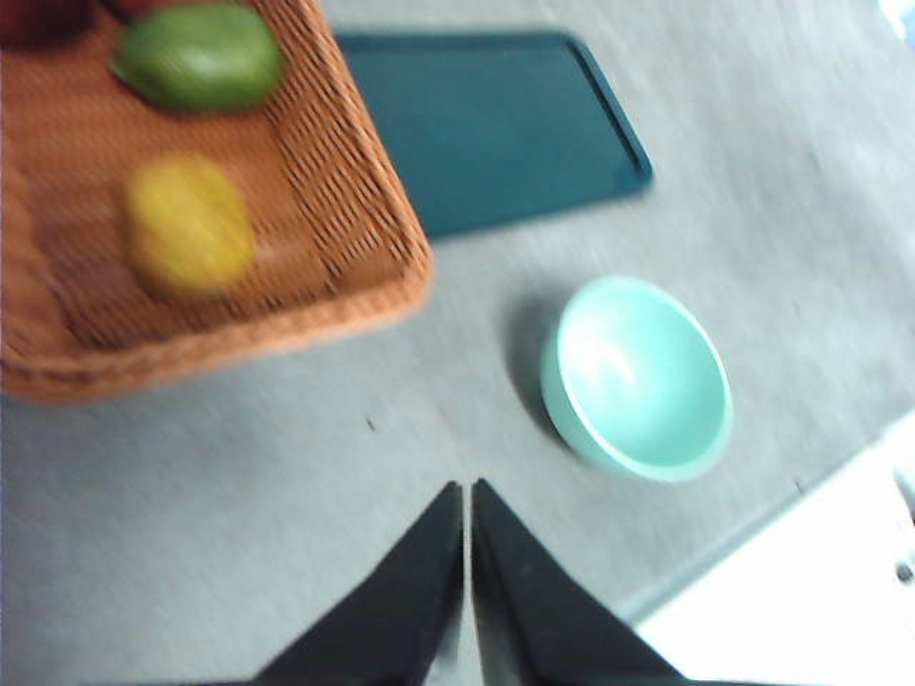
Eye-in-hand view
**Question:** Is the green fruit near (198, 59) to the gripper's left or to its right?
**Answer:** Left

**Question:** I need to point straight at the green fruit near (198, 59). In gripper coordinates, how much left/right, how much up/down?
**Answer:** Left: 13.5 cm, up: 9.0 cm

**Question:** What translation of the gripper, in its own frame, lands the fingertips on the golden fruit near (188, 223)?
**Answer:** Left: 12.4 cm, up: 2.0 cm, forward: 18.2 cm

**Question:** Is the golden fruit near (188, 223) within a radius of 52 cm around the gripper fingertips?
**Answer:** Yes

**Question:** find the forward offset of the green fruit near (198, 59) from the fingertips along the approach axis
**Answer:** 24.7 cm

